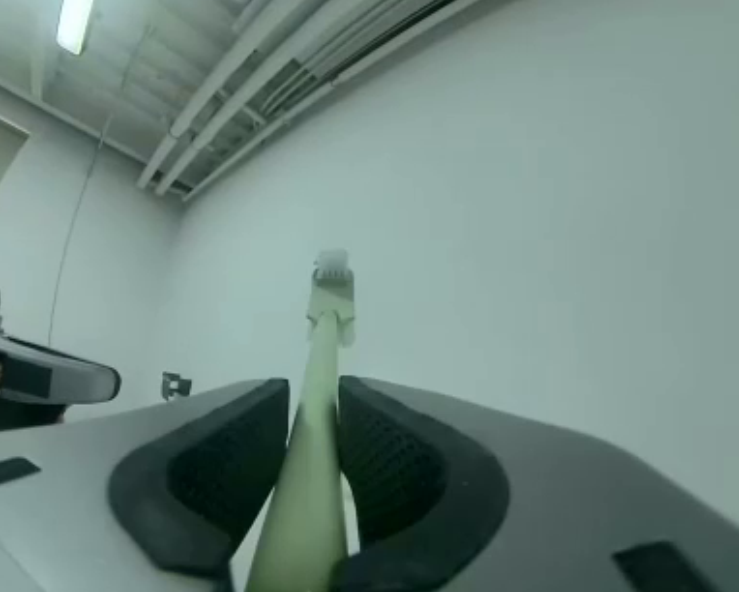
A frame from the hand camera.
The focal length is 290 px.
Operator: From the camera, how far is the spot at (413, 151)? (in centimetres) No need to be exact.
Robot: The depth is 89 cm.
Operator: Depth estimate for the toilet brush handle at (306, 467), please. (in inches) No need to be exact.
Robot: I'd estimate 4 in.
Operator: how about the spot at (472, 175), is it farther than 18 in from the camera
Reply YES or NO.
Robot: YES
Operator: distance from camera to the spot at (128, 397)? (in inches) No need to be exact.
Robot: About 71 in from the camera.
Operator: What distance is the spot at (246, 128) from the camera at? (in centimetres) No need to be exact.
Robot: Somewhere near 171 cm.
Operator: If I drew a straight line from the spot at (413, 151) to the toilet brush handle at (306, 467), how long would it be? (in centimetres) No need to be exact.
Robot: Just about 97 cm.
